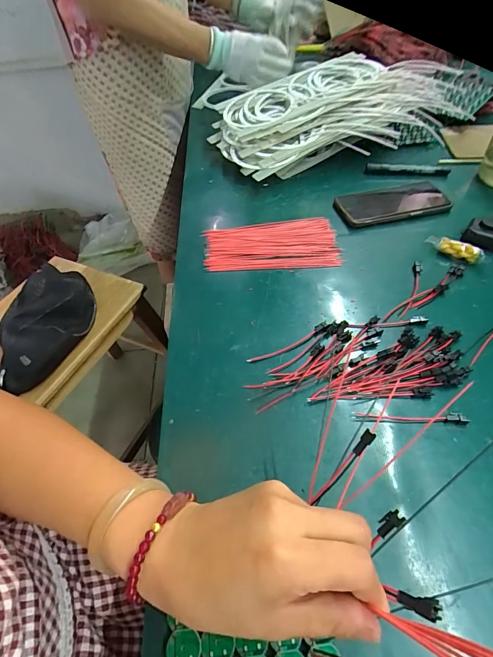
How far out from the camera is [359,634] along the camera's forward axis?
17.6 cm

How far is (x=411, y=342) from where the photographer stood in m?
0.377

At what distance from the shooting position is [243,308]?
0.424 m

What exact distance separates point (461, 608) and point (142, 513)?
22.8 centimetres

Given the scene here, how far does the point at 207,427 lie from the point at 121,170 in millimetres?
758

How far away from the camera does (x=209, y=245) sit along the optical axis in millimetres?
486

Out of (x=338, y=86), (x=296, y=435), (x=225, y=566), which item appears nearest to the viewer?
(x=225, y=566)

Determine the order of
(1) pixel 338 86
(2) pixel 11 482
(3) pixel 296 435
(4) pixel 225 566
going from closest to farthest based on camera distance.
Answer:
(4) pixel 225 566, (2) pixel 11 482, (3) pixel 296 435, (1) pixel 338 86

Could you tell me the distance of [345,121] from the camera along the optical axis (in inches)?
22.76

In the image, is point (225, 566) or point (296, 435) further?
point (296, 435)

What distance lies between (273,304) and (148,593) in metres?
0.302

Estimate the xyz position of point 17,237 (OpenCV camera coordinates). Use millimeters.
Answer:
(-911, -362, 1413)

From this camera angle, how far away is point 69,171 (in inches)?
55.07

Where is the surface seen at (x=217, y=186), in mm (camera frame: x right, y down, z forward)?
(-49, -241, 600)

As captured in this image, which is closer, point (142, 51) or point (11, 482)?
point (11, 482)

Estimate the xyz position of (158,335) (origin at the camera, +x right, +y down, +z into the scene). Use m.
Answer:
(-0.205, 0.016, 0.829)

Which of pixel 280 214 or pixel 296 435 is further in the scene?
pixel 280 214

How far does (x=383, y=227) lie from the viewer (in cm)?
50.9

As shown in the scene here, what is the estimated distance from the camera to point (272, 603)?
167mm

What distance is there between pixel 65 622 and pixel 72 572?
0.139 feet

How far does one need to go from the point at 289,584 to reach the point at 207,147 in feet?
2.208

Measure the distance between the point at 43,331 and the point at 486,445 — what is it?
681 mm

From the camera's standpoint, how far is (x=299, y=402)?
0.346 m
